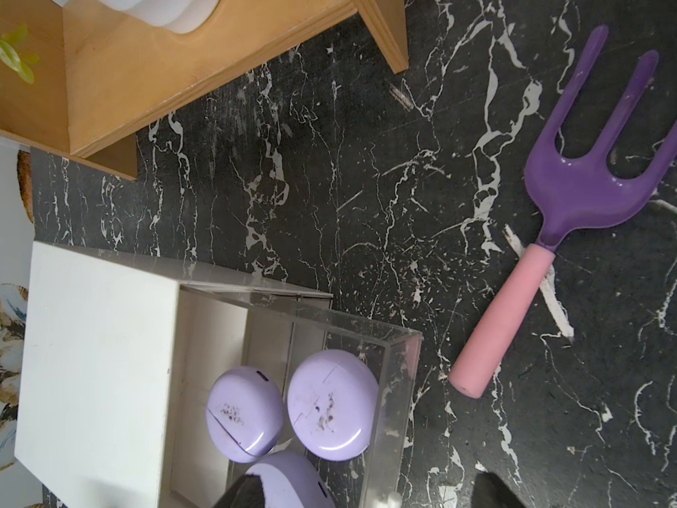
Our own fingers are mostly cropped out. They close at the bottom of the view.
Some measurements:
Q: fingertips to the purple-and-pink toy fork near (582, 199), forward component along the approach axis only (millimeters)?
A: 146 mm forward.
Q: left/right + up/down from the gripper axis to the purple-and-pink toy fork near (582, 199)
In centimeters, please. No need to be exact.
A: It's 13 cm right and 5 cm up.
